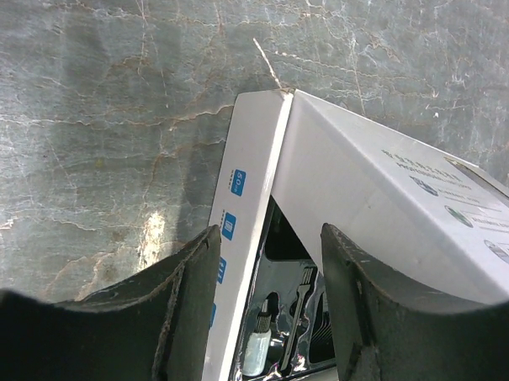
Query: Claim one: the lid at pixel (379,189) sits left of the thin brush at pixel (294,319). Claim two: the lid at pixel (379,189) sits right of the thin brush at pixel (294,319). Which claim is true, the second claim or the first claim?
Result: the second claim
Query: With two side-by-side cameras at this spot, which would have the bigger pixel offset between views: the thin brush at pixel (294,319) or the lid at pixel (379,189)?
Result: the lid
Query: If the photo is rotated 90 degrees clockwise, which ends up farther left: the lid at pixel (379,189) or the small white bottle at pixel (257,351)?
Result: the small white bottle
Query: After a vertical cut through the gripper's center, which piece, right or left, should I keep to hold on to the lid at pixel (379,189)?
Result: right
